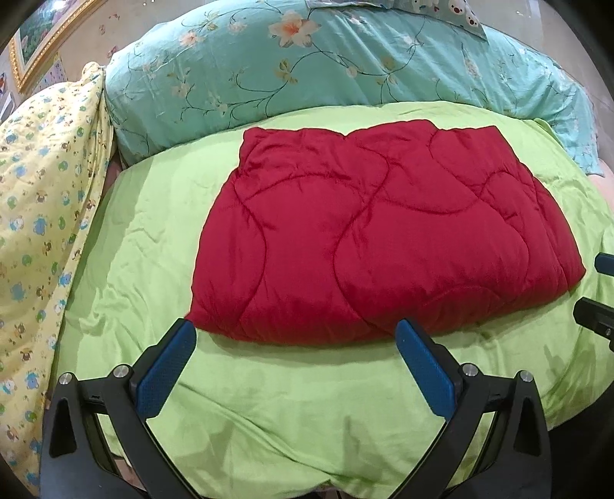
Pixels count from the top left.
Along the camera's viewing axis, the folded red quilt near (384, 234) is 19.0 cm out.
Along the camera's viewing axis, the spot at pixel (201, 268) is 21.5 cm out.
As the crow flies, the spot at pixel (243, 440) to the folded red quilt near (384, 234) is 24.1 cm.
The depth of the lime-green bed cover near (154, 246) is 36.7 cm.
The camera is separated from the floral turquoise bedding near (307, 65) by 42.8 cm.
